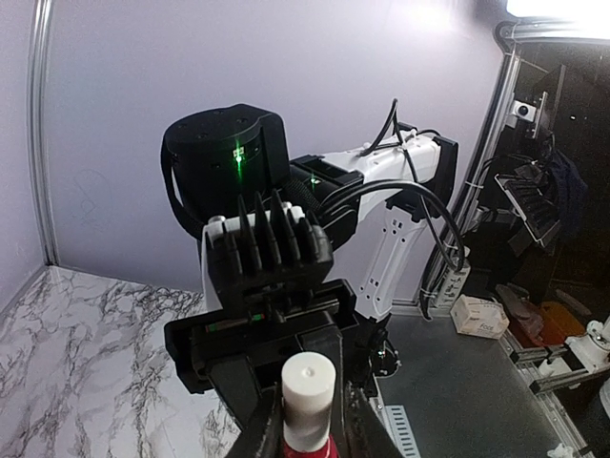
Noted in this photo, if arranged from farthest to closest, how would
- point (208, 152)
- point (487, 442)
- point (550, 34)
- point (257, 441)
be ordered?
point (487, 442) → point (550, 34) → point (208, 152) → point (257, 441)

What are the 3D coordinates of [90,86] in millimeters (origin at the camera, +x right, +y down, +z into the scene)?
(-465, -312, 518)

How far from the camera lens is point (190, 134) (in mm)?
166

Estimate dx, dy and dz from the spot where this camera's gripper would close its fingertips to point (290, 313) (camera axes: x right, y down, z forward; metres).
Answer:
(-0.011, -0.015, 0.063)

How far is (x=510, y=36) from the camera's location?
49.7 cm

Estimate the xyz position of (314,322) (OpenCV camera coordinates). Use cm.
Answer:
(0.1, 4.2, 15.2)

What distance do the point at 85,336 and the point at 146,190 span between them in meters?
0.33

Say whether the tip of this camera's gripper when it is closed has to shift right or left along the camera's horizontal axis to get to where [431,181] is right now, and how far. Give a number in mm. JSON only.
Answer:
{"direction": "right", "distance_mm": 157}

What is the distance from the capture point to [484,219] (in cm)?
72.8

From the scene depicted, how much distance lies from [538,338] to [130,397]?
1542mm

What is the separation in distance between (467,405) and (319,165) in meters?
0.58

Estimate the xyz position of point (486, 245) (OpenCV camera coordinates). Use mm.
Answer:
(788, 47, 1301)

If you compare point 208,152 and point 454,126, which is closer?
point 208,152

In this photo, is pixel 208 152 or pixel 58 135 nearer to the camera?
pixel 208 152

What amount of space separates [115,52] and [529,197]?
3.171 feet

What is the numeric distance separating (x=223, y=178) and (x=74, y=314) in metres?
0.60

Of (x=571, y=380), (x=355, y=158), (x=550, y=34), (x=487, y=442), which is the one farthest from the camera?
(x=571, y=380)

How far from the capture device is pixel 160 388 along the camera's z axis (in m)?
0.46

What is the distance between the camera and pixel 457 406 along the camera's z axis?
54.3 centimetres

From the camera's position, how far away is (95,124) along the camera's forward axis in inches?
21.91

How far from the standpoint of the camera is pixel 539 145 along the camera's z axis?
55.2cm

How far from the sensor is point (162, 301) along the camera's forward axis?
64.5cm

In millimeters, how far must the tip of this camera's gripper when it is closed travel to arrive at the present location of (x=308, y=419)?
10

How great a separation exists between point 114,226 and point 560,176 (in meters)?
1.62

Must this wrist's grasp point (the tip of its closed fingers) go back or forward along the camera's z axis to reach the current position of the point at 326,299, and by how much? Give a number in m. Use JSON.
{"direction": "forward", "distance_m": 0.074}

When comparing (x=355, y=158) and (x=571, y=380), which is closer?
(x=355, y=158)

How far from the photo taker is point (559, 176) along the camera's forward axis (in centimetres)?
108.8
